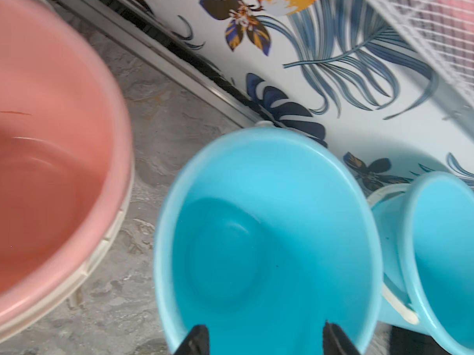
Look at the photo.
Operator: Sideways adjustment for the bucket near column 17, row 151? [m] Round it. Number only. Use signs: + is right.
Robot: -0.28
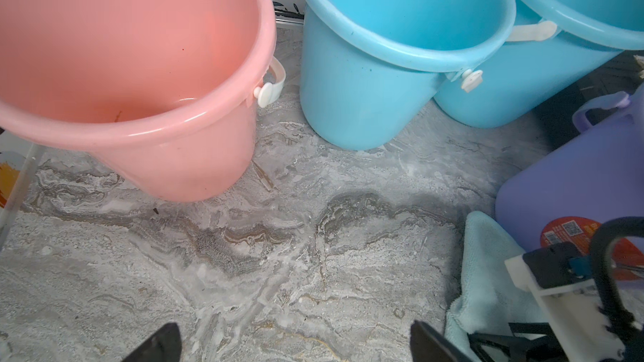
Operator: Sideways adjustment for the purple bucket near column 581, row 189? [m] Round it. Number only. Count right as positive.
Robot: 0.28
